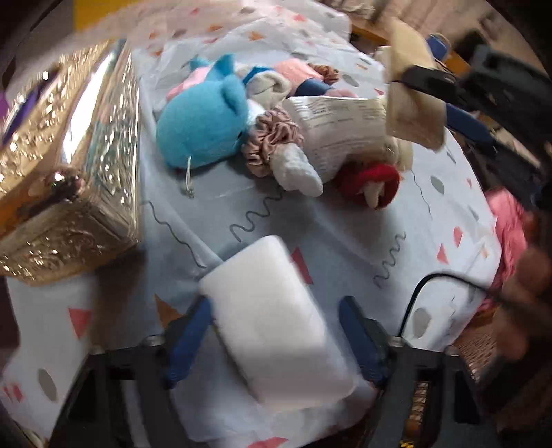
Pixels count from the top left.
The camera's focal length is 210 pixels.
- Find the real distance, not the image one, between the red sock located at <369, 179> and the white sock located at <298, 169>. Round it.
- 6 cm
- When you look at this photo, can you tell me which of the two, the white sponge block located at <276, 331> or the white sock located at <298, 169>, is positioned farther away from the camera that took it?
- the white sock
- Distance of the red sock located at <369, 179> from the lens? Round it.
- 15 cm
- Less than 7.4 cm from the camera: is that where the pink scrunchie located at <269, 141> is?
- no
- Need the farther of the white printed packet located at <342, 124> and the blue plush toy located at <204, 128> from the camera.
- the white printed packet
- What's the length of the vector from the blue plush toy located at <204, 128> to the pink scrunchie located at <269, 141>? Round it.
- 4 cm
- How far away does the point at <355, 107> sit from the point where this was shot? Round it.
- 14 cm
